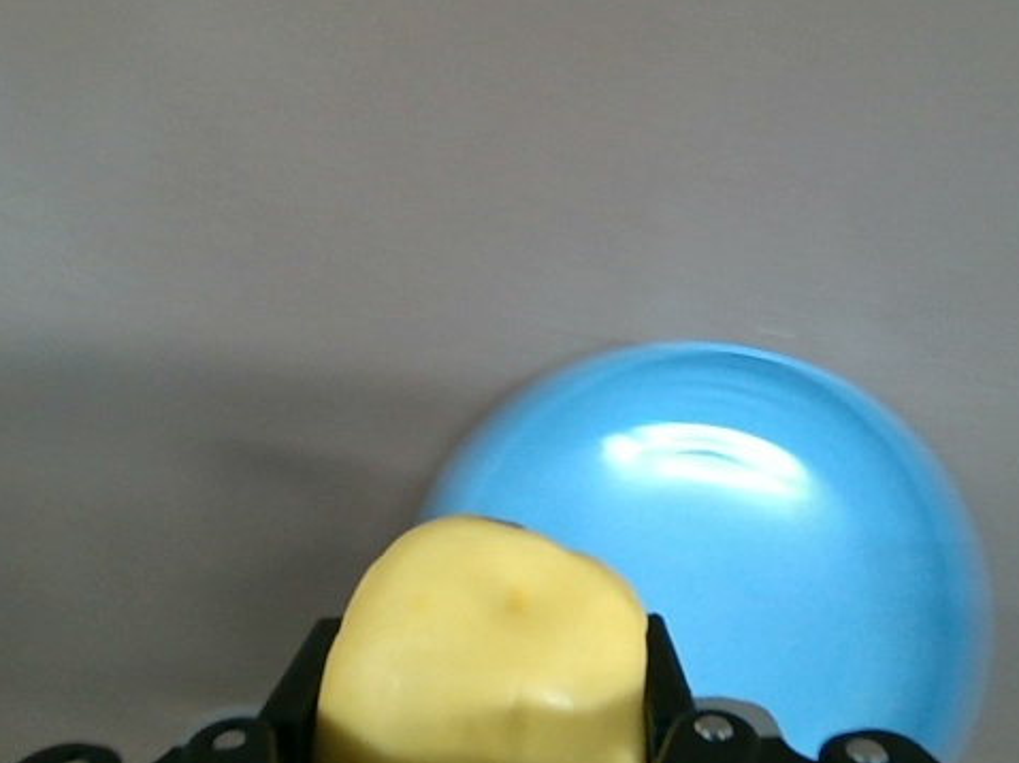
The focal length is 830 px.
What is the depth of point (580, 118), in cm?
32.0
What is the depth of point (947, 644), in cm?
29.3
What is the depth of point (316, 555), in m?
0.312
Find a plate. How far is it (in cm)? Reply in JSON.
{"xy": [768, 506], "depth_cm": 30.6}
